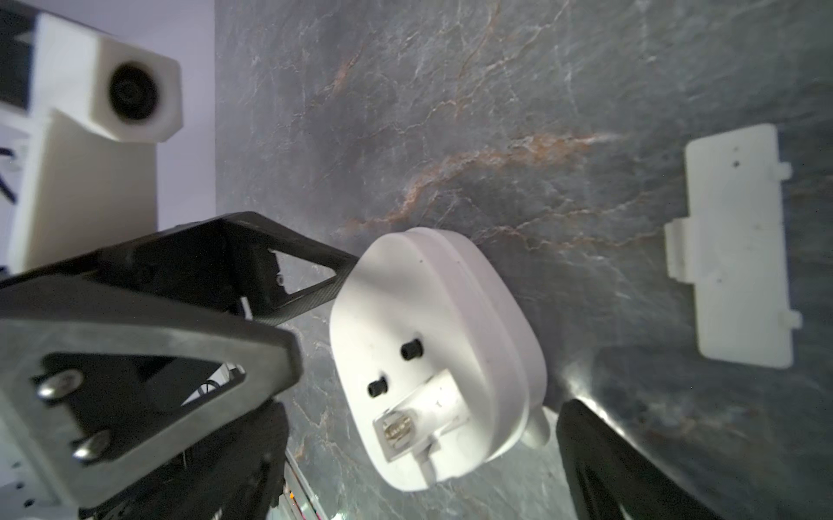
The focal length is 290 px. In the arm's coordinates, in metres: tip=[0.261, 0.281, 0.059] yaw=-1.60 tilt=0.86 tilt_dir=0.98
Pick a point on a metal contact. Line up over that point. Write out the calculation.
Metal contact: pixel (397, 427)
Where the gripper would land: (441, 406)
Gap right in the image ≈ -0.017 m
Gap up in the image ≈ -0.012 m
Image right, in the arm's axes = (cos(yaw), sin(yaw)) = (cos(-1.60), sin(-1.60)) = (-0.029, -1.000)
Image up, in the arm's axes = (-sin(yaw), cos(yaw)) = (1.000, -0.029)
Move = gap right × image right + gap up × image up = -0.017 × (-0.029, -1.000) + (-0.012) × (1.000, -0.029) = (-0.012, 0.017) m
Target = tip + move = (0.261, 0.281) + (-0.012, 0.017) = (0.249, 0.298) m
Length of the move = √((-0.012)² + 0.017²) = 0.021 m
Lined up before the move (within 0.02 m)? 0.021 ≥ 0.02, so no
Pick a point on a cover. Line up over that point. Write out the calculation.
Cover: pixel (730, 247)
Where the gripper would land: (441, 406)
Gap right in the image ≈ 0.069 m
Gap up in the image ≈ 0.053 m
Image right, in the arm's axes = (cos(yaw), sin(yaw)) = (cos(-1.60), sin(-1.60)) = (-0.029, -1.000)
Image up, in the arm's axes = (-sin(yaw), cos(yaw)) = (1.000, -0.029)
Move = gap right × image right + gap up × image up = 0.069 × (-0.029, -1.000) + 0.053 × (1.000, -0.029) = (0.051, -0.071) m
Target = tip + move = (0.261, 0.281) + (0.051, -0.071) = (0.312, 0.210) m
Length of the move = √(0.051² + (-0.071)²) = 0.087 m
Lined up before the move (within 0.02 m)? 0.087 ≥ 0.02, so no
